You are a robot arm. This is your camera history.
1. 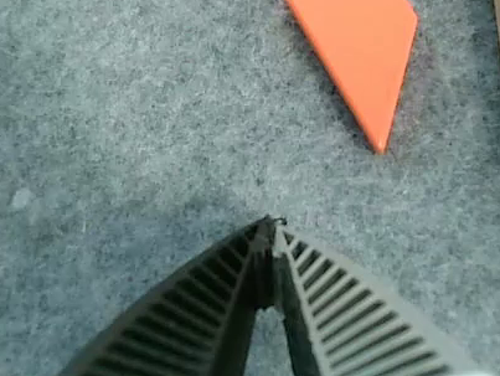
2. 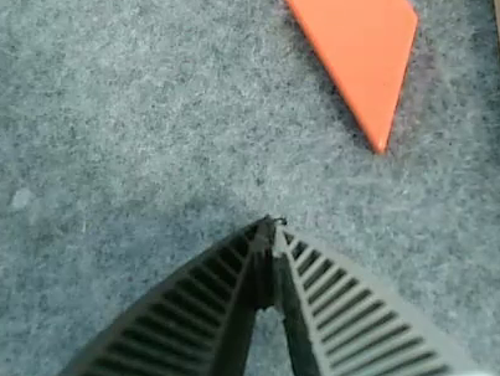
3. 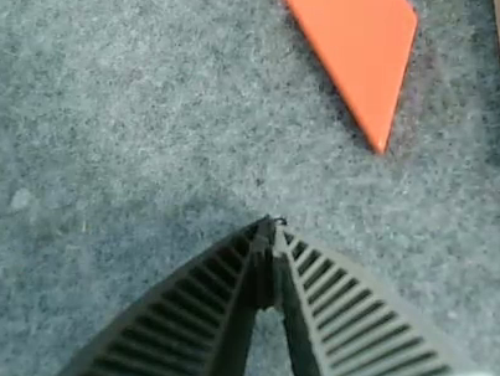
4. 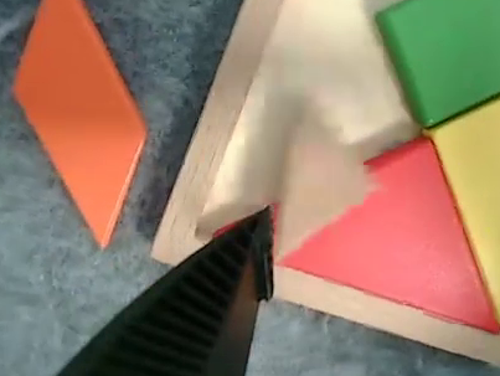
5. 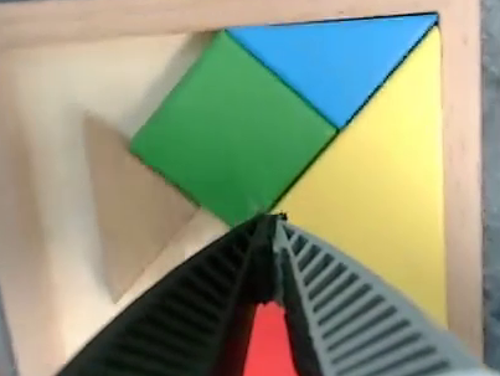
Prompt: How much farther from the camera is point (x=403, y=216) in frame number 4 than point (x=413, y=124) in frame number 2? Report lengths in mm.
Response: 28

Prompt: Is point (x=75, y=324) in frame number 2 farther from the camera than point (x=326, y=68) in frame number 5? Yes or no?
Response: yes

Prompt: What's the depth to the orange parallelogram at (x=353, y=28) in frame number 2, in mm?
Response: 131

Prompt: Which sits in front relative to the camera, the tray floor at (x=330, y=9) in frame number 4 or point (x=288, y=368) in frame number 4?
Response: tray floor at (x=330, y=9) in frame number 4

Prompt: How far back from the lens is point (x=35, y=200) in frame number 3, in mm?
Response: 158

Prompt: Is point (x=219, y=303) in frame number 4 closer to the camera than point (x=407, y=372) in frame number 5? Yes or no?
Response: no

